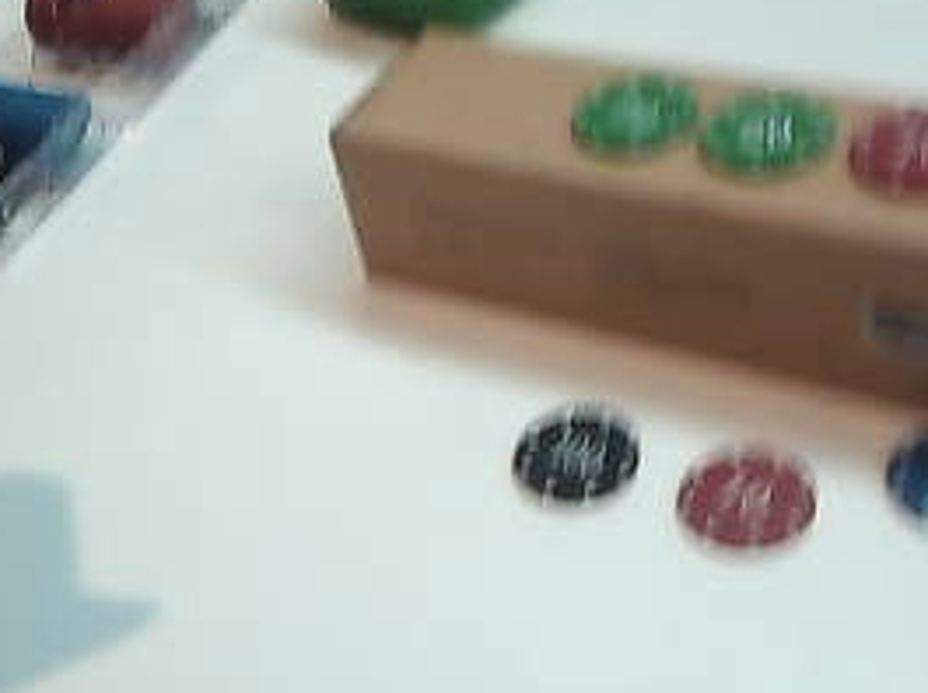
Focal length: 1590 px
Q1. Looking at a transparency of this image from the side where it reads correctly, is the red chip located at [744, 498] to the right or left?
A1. right

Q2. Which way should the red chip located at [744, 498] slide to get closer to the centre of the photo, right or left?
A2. left

